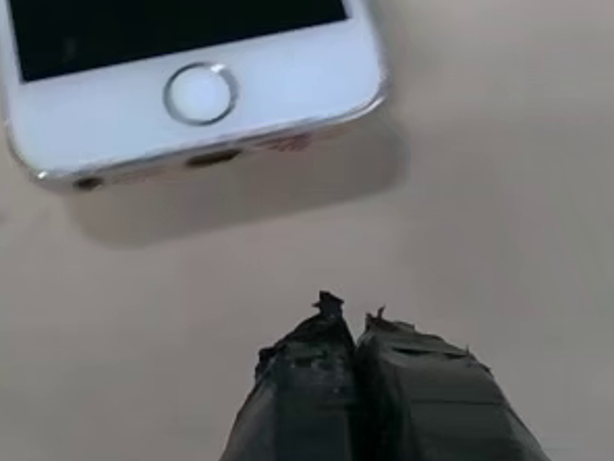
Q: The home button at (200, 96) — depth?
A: 12.3 cm
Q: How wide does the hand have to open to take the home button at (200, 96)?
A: 1.1 cm
